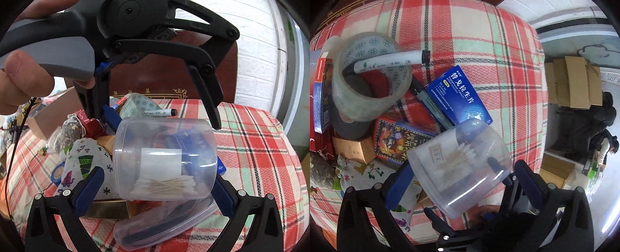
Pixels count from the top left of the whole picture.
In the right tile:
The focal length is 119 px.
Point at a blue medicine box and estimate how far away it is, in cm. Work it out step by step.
Position in the image: (459, 97)
Edges: (444, 114), (476, 92)
Apparent span = √((476 - 444)² + (114 - 92)²) = 39 px
Real span ≈ 5.5 cm
Depth = focal length · real span / apparent span = 119 · 5.5 / 39 = 16.8 cm
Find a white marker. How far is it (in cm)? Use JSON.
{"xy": [391, 62], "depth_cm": 9.0}
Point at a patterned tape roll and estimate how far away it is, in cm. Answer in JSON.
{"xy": [370, 77], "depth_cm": 10.8}
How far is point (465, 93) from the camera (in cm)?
16.2
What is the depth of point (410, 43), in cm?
12.3
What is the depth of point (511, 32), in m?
0.19
